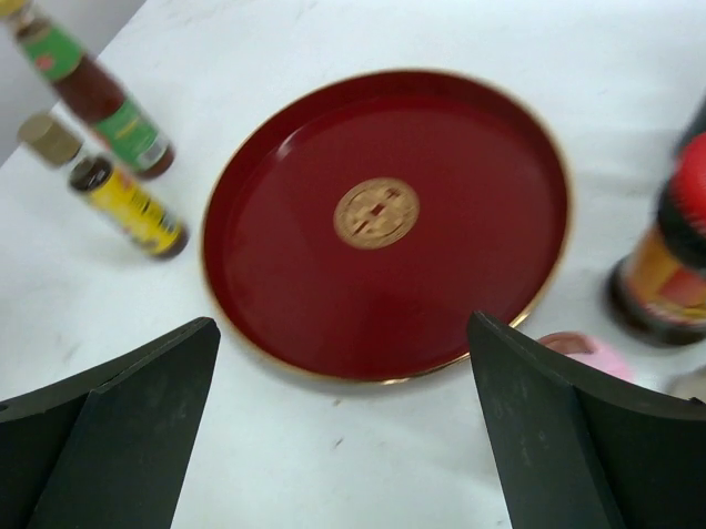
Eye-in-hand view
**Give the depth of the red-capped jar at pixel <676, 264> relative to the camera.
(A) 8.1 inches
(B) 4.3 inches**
A

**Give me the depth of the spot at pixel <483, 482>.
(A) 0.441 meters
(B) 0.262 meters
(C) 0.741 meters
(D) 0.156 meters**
B

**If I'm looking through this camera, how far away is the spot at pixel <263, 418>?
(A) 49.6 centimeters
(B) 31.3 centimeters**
B

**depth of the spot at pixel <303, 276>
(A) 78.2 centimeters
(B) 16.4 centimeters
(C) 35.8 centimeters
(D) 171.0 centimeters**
C

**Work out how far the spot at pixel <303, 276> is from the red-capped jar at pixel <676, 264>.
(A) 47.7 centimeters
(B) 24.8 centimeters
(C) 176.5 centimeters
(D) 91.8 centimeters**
B

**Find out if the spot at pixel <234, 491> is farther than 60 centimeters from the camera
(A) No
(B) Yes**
A

